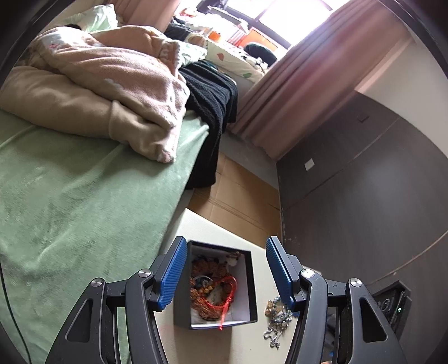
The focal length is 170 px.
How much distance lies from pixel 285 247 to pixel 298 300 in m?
1.089

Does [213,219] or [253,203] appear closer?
[213,219]

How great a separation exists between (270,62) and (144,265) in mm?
1645

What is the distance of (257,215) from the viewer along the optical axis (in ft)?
3.639

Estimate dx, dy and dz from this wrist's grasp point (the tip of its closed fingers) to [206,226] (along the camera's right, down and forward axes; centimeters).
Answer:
(-3.3, 2.2, 17.3)

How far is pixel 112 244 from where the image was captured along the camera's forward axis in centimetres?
19.2

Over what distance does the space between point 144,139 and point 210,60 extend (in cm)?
132.2

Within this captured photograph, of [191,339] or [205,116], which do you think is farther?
[205,116]

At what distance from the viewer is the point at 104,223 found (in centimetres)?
19.8

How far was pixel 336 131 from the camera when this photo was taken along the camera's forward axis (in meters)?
1.091

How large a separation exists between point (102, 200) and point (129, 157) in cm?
10.2

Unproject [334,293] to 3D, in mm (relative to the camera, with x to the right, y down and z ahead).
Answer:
(53, 48, 62)

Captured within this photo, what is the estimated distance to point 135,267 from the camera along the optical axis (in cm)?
19.7

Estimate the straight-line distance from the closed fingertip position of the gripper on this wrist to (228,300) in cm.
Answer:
13.3

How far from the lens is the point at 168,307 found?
0.608ft

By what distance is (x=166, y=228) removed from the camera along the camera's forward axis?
0.270 meters

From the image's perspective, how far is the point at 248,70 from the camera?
1.172 metres

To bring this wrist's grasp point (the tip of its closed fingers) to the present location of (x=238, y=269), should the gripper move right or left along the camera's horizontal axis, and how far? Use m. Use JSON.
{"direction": "right", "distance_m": 0.021}

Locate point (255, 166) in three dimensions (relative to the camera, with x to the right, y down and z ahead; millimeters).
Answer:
(255, -241, 1448)

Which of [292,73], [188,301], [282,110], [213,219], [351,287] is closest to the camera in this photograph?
[351,287]

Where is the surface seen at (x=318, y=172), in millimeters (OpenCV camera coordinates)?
(674, -158, 1102)

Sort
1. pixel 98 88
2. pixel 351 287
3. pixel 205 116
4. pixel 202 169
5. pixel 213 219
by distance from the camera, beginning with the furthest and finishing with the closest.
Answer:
pixel 213 219 → pixel 202 169 → pixel 205 116 → pixel 98 88 → pixel 351 287

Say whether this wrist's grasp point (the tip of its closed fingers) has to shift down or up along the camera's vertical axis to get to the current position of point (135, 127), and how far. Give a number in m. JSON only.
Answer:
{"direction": "up", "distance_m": 0.153}

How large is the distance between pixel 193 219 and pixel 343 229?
0.810 m

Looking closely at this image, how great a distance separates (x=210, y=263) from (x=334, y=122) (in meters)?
1.493

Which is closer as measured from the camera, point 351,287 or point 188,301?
point 351,287

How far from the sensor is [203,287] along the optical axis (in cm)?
21.8
